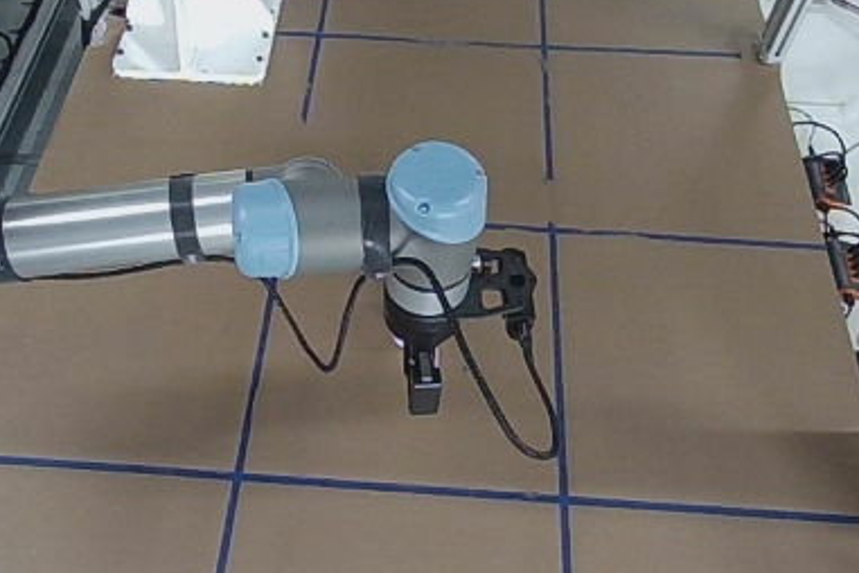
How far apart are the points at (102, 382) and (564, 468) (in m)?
0.607
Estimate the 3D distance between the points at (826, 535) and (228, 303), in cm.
80.8
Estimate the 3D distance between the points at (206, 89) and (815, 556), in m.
1.108
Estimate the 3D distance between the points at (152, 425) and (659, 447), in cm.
64.4
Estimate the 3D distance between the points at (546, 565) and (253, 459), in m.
0.374
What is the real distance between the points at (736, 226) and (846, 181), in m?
0.286
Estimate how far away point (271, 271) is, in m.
0.632
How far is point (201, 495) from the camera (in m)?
1.013
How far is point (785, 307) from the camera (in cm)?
116.0
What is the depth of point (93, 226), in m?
0.726
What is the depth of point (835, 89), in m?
1.559
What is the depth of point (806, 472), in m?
1.028
